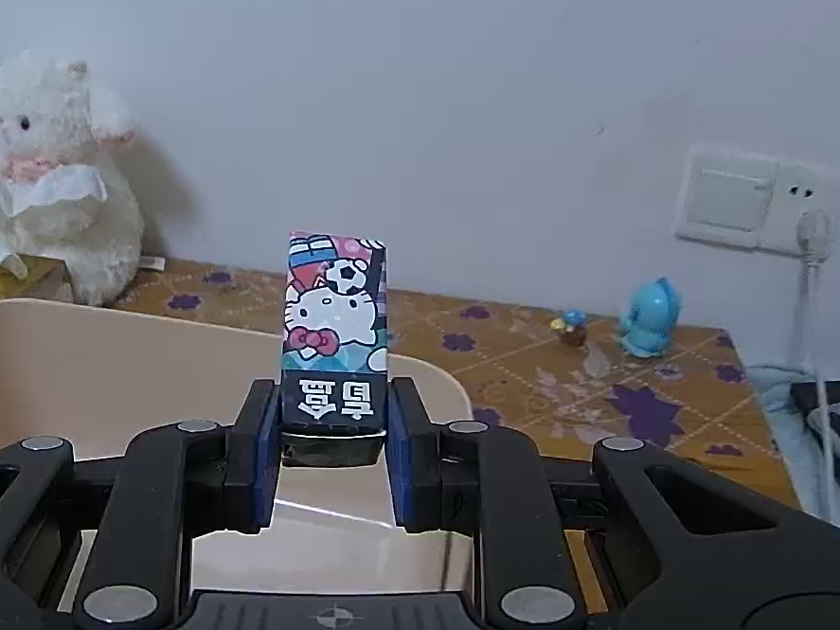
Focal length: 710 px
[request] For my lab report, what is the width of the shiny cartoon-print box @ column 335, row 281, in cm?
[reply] 2.0 cm.
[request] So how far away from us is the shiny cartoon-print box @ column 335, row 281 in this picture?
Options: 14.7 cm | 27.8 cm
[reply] 14.7 cm
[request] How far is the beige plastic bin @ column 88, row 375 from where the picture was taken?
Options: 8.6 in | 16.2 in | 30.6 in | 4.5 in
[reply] 16.2 in
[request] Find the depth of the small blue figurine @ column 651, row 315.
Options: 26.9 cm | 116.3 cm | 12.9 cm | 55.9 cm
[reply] 55.9 cm
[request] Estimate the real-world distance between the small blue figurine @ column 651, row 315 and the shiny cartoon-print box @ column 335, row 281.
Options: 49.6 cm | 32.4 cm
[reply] 49.6 cm
